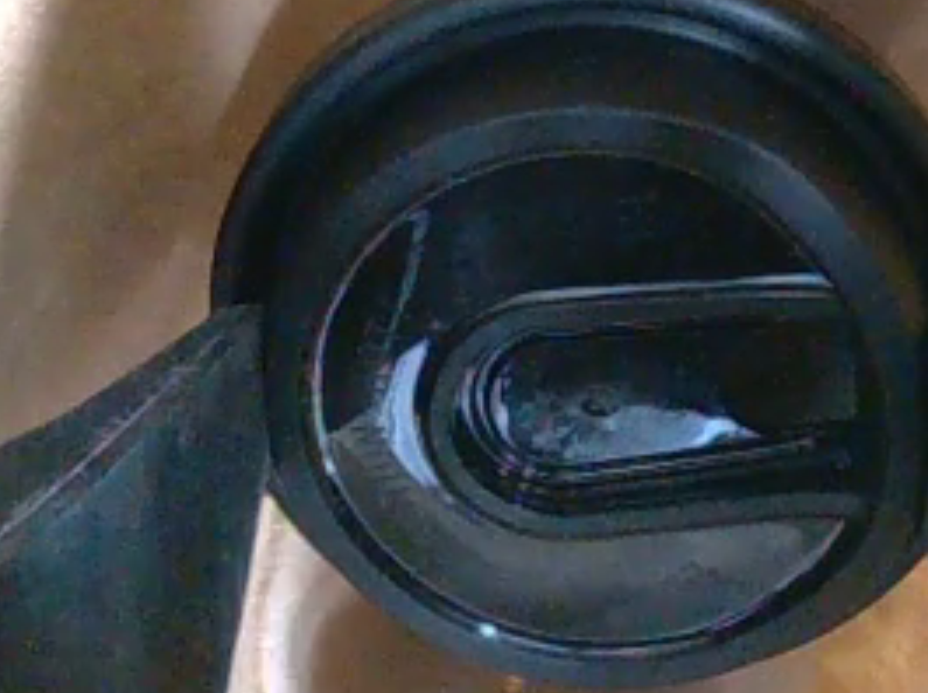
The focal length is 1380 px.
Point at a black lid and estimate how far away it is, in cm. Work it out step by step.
Pixel: (642, 61)
Endpoints: (228, 203), (927, 418)
Size in the image = sqrt((927 - 228)**2 + (418 - 203)**2) = 731 px
True size ~ 7.4 cm
Depth = focal length * true size / size in the image = 1380 * 7.4 / 731 = 14.0 cm
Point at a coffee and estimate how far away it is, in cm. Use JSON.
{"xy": [590, 362], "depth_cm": 13.8}
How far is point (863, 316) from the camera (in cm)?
13.0
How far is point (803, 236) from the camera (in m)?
0.128
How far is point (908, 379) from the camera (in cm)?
13.2
